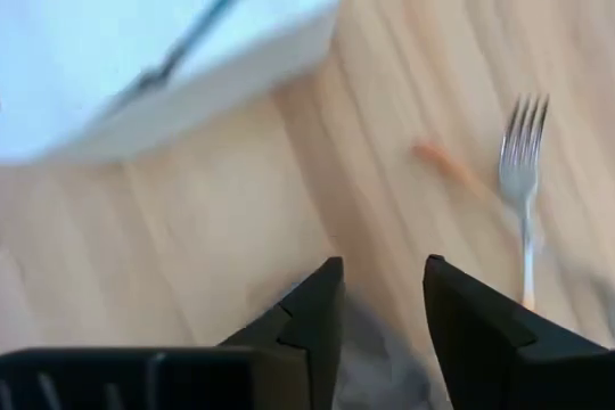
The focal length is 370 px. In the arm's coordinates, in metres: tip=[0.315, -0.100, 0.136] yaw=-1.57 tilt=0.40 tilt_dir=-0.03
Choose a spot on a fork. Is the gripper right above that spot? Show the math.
Fork: pixel (523, 132)
Spot straight below the gripper: (366, 242)
Offset right in the picture ≈ 0.109 m
Offset up in the picture ≈ 0.077 m
Picture right, in the arm's axes = (cos(yaw), sin(yaw)) = (cos(-1.57), sin(-1.57)) = (0.001, -1.000)
Picture up, in the arm's axes = (-sin(yaw), cos(yaw)) = (1.000, 0.001)
Move = offset right × picture right + offset up × picture up = 0.109 × (0.001, -1.000) + 0.077 × (1.000, 0.001) = (0.077, -0.109) m
New position = tip + move = (0.315, -0.100) + (0.077, -0.109) = (0.392, -0.209) m
Length of the move = √(0.077² + (-0.109)²) = 0.133 m
Lined up (within 0.02 m)? 0.133 ≥ 0.02, so no
